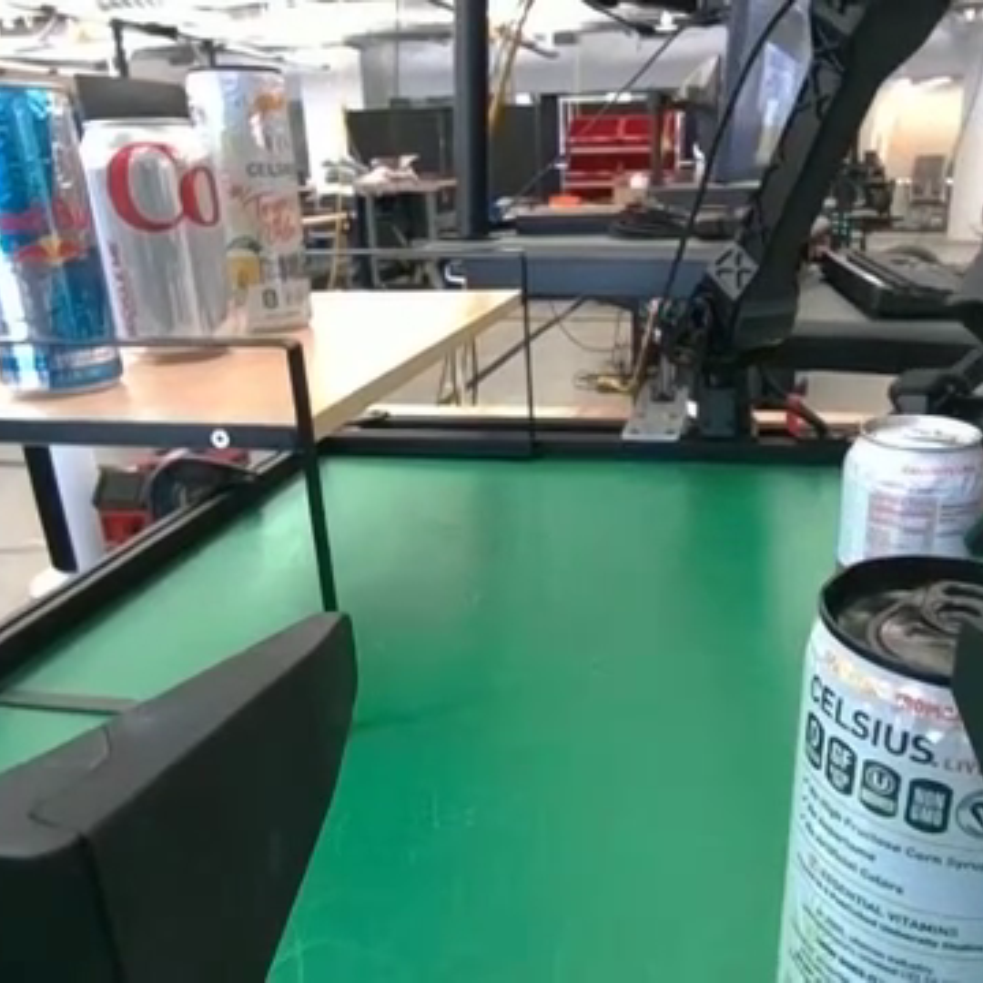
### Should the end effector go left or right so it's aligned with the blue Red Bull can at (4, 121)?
It's left for the blue Red Bull can at (4, 121).

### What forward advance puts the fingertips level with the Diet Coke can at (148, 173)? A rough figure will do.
37 centimetres from the fingertips.

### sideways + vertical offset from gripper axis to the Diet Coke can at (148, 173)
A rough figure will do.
To line the gripper up with the Diet Coke can at (148, 173) in its own frame, it should move 23 centimetres left and 6 centimetres up.

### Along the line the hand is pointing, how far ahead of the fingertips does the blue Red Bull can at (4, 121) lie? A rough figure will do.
Roughly 29 centimetres.

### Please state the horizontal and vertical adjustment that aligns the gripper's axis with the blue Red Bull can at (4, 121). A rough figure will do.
To center the blue Red Bull can at (4, 121) on the tool axis, the gripper moves 25 centimetres left and 8 centimetres up.

